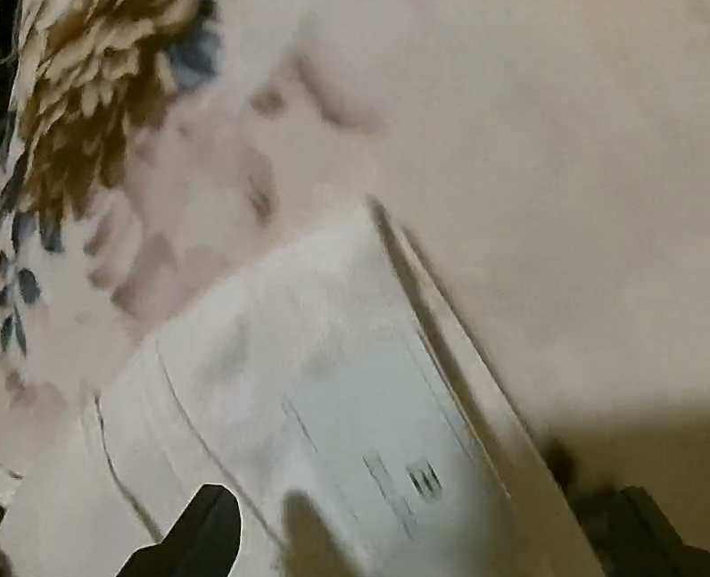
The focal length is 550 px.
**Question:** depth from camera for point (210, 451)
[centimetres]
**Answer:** 15.7 centimetres.

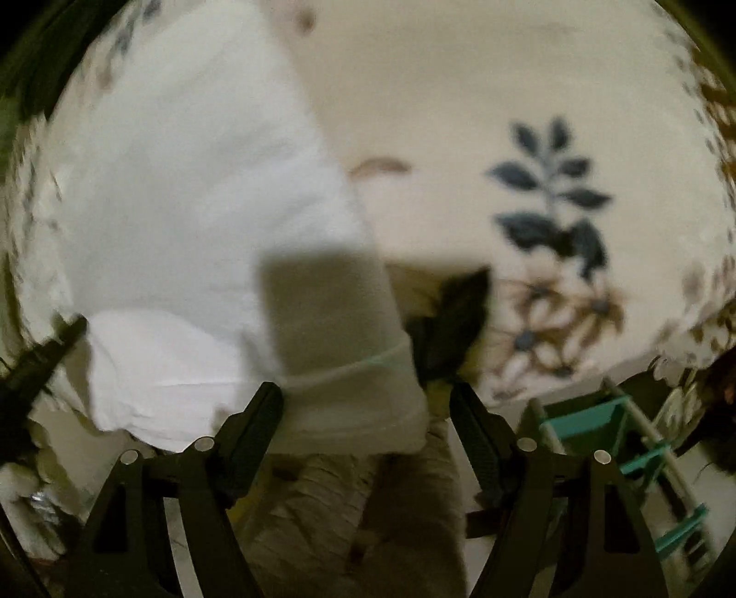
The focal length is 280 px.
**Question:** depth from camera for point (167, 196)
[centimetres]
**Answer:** 9.6 centimetres.

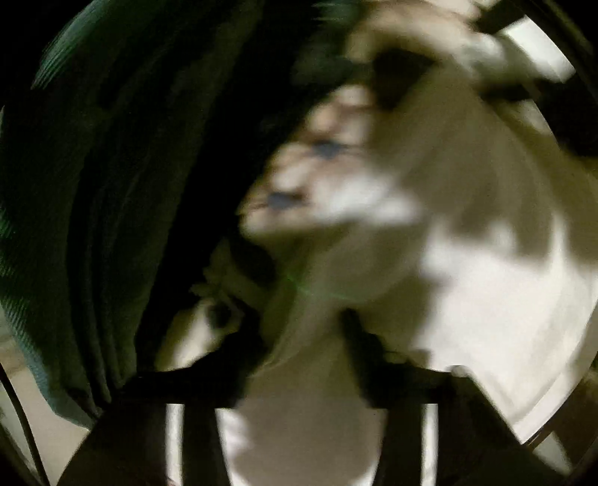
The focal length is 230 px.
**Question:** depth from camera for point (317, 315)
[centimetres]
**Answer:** 9.5 centimetres.

